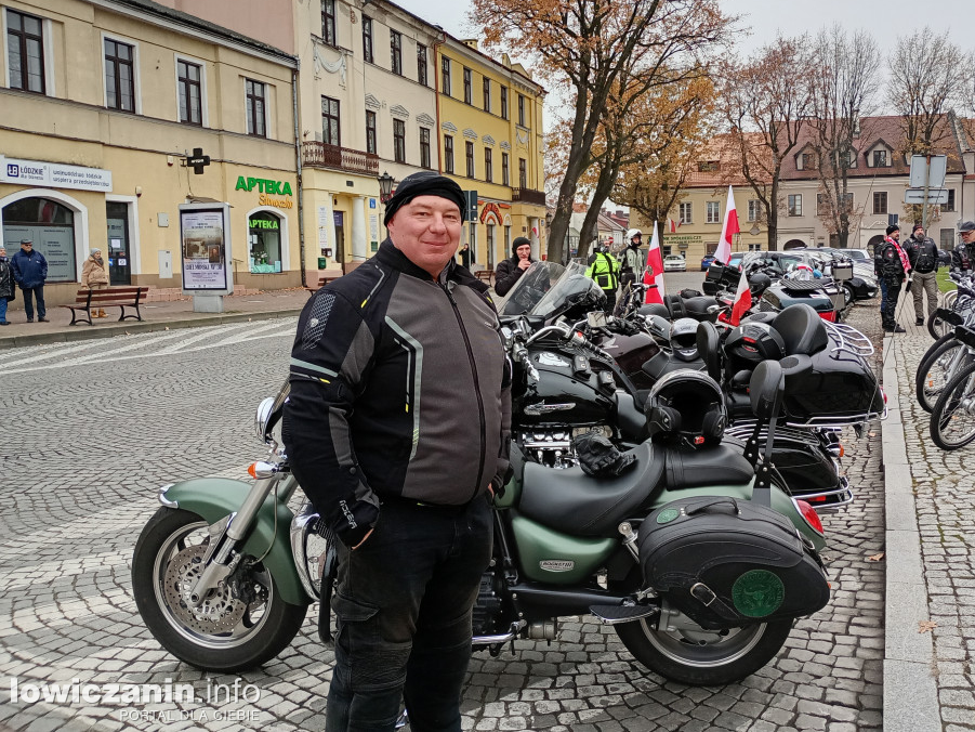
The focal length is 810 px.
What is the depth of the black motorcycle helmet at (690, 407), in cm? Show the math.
Edge pixels: (644, 409), (726, 409)
Real size ≈ 31.1 cm
Size in pixels = 726 - 644 = 82 px
Depth = focal length · real size / size in pixels = 810 · 31.1 / 82 = 307.2 cm
